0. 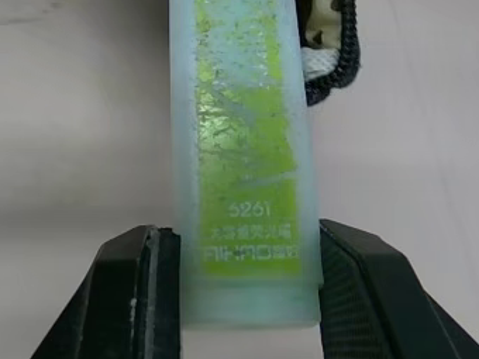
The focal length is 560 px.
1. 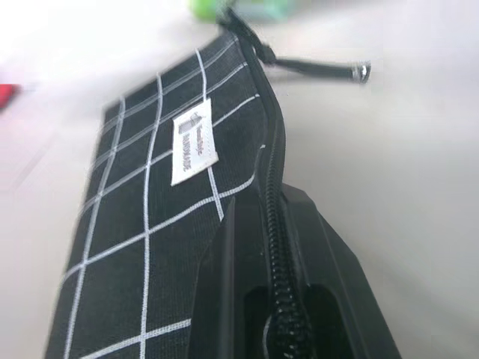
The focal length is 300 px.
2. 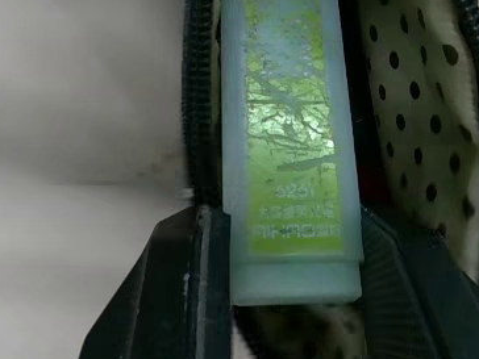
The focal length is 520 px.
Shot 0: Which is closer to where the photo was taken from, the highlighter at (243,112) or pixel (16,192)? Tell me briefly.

Should be the highlighter at (243,112).

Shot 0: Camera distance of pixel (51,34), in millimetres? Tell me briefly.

Estimated at 185 mm.

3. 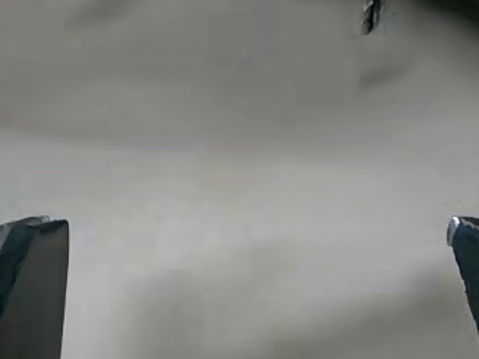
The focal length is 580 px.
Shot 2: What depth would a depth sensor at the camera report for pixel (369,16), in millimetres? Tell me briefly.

That's 105 mm.

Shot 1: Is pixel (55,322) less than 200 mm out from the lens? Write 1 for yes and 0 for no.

1

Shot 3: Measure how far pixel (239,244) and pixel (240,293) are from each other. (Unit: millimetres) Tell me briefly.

My estimate is 15 mm.

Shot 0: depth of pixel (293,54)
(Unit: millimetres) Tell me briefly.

About 103 mm.

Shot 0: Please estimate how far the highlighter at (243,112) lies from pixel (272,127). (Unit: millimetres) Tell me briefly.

6 mm or so.

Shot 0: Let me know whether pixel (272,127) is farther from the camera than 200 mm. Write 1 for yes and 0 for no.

0

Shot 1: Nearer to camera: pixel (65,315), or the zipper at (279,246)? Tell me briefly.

The zipper at (279,246).

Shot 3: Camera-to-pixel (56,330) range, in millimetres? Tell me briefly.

Roughly 86 mm.

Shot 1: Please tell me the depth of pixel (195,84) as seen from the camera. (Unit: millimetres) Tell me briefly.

It's about 193 mm away.

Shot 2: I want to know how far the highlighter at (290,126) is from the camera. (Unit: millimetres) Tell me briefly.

Looks like 91 mm.

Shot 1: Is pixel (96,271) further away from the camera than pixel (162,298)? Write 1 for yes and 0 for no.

1

